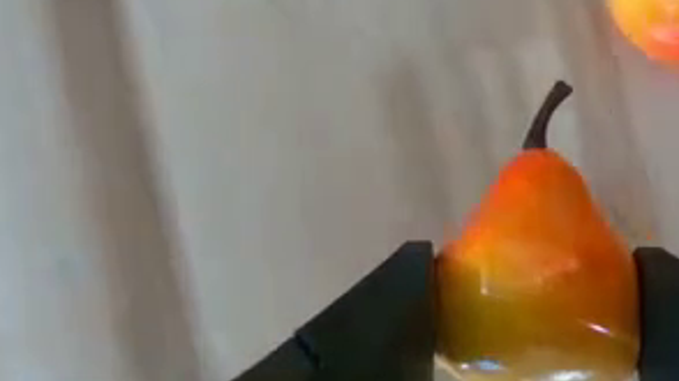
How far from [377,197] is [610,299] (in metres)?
0.072

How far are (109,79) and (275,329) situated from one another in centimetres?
6.2

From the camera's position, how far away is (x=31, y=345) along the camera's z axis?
0.170 metres

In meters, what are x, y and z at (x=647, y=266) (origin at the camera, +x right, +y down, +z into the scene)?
(0.040, 0.010, 0.092)

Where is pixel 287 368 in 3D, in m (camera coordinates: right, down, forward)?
(-0.004, 0.016, 0.071)

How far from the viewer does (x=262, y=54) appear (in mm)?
160

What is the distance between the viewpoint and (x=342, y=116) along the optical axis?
158 mm

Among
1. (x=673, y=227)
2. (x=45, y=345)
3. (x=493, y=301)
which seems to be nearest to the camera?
(x=493, y=301)

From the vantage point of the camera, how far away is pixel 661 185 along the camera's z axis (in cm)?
14.8

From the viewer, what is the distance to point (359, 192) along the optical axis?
0.518 feet

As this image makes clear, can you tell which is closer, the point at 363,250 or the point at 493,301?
the point at 493,301

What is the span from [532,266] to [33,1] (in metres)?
0.125

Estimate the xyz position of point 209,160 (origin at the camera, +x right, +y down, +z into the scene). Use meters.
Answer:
(-0.026, -0.006, 0.162)

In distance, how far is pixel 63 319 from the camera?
0.169 meters

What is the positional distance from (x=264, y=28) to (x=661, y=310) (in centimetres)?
10.4

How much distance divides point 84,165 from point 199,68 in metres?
0.031

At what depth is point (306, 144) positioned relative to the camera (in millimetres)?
159

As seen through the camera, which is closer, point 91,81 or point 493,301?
point 493,301

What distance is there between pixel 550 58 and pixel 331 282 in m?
0.065

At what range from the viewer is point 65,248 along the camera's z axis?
168mm

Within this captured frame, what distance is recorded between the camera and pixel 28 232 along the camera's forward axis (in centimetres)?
16.9

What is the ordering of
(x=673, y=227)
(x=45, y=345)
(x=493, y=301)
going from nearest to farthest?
(x=493, y=301) < (x=673, y=227) < (x=45, y=345)

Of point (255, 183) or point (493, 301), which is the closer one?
point (493, 301)
